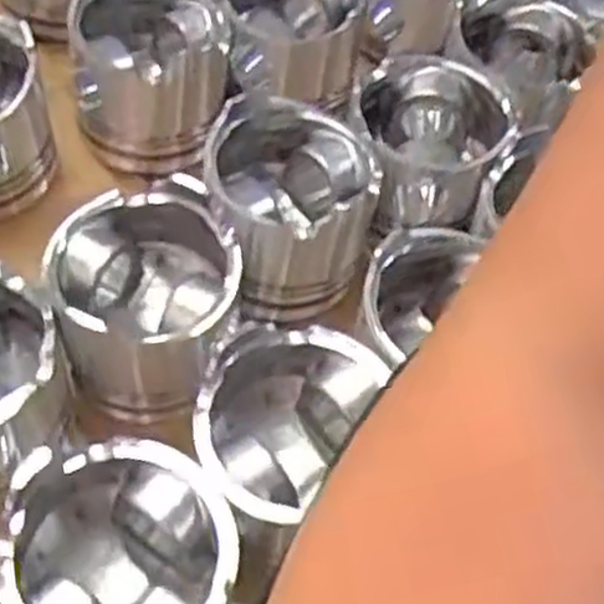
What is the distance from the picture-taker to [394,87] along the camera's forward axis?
0.57 metres

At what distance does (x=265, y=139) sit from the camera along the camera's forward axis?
1.737ft

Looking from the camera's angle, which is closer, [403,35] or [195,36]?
[195,36]

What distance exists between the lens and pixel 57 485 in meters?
0.41

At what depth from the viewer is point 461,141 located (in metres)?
0.58

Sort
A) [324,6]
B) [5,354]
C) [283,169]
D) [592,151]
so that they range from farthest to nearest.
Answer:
[324,6] > [283,169] > [5,354] > [592,151]

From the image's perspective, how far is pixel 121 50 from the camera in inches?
21.49

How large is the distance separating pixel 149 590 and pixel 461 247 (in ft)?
0.72

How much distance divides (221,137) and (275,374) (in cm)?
13.8

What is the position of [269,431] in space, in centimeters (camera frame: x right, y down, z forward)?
(-1.6, 6.2, 44.5)

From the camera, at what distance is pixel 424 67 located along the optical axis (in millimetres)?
550

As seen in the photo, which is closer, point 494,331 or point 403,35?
point 494,331

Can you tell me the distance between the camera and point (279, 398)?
452 millimetres

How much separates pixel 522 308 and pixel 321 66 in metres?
0.38

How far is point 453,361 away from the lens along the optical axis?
0.23m

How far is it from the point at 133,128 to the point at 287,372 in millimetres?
194

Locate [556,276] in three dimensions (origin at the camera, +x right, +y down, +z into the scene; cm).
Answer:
(5.9, -0.6, 21.9)

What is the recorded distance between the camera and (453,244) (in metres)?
0.47

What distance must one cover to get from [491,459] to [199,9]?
0.42 m

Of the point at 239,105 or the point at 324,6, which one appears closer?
the point at 239,105

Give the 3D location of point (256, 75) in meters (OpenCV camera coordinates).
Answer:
(-0.028, -0.141, 0.580)

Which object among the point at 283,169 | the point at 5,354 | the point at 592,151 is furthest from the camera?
the point at 283,169

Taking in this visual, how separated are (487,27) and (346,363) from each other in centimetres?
28.9
